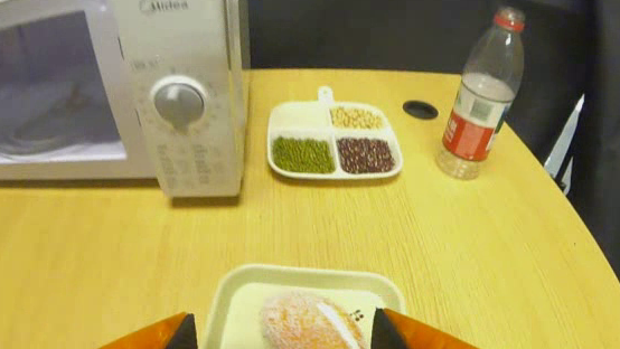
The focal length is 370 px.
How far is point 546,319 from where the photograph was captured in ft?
0.866

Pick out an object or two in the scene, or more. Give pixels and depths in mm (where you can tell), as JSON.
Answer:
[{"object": "water bottle", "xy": [481, 95]}, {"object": "wooden table", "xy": [68, 252], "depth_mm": 292}, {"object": "microwave oven", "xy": [102, 84]}, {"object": "food", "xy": [315, 347], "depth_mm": 240}]

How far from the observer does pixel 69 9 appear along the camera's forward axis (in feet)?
0.662

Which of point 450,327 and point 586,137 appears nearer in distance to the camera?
point 450,327

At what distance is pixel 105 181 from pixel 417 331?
0.382m

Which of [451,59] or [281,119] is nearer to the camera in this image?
[281,119]

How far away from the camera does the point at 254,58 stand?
0.643 metres

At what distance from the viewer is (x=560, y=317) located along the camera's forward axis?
264 mm

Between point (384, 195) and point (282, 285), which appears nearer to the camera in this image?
point (282, 285)

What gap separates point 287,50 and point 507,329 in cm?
61.2

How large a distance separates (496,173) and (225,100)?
355 millimetres

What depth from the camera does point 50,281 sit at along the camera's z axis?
263 millimetres

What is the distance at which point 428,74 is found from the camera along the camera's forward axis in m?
0.642

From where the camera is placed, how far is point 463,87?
348 mm

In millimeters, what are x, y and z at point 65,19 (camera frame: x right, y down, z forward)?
(-205, -150, 222)

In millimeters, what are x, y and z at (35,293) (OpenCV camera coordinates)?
(-260, 133, 248)

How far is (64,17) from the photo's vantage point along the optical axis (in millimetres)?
218

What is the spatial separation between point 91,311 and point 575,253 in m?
0.512
